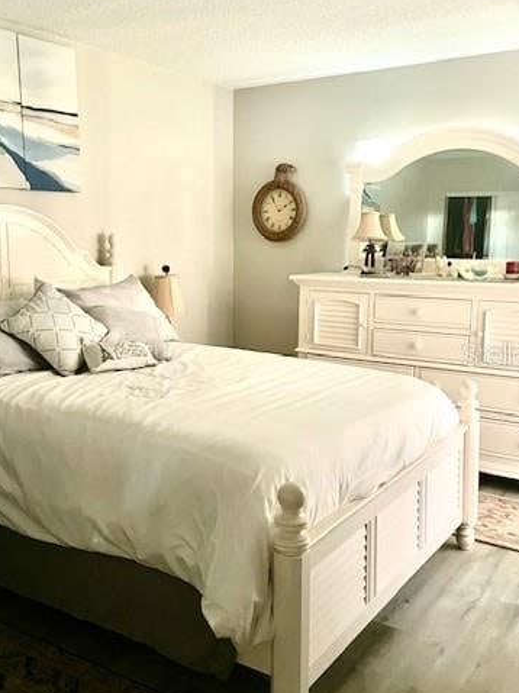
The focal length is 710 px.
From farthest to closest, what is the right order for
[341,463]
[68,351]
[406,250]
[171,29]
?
1. [406,250]
2. [171,29]
3. [68,351]
4. [341,463]

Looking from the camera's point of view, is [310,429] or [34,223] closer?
[310,429]

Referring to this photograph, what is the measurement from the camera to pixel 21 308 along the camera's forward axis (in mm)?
3132

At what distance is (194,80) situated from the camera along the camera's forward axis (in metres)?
4.73

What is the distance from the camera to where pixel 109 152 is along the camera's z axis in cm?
418

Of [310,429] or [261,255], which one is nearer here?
[310,429]

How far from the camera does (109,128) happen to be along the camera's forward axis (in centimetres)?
417

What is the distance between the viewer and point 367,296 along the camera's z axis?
4.14 meters

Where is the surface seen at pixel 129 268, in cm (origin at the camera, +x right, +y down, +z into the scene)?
(-80, -48, 437)

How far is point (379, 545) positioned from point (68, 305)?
5.64 feet

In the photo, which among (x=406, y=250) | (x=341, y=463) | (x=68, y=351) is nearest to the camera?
(x=341, y=463)

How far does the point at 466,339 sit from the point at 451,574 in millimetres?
1382

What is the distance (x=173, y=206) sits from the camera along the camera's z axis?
4.67 meters

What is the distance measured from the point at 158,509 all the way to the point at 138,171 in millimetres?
2851

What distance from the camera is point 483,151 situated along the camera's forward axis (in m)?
4.09

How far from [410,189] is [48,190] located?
7.01 feet

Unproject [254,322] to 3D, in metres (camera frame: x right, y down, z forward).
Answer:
(-0.04, -0.18, 5.21)

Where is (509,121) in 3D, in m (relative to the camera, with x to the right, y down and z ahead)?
(1.42, -1.28, 4.04)

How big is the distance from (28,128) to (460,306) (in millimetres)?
2465

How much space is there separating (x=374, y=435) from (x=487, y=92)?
2.64m

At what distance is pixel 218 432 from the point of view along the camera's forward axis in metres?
2.14

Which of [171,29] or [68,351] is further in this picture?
[171,29]

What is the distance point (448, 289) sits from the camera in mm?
3847
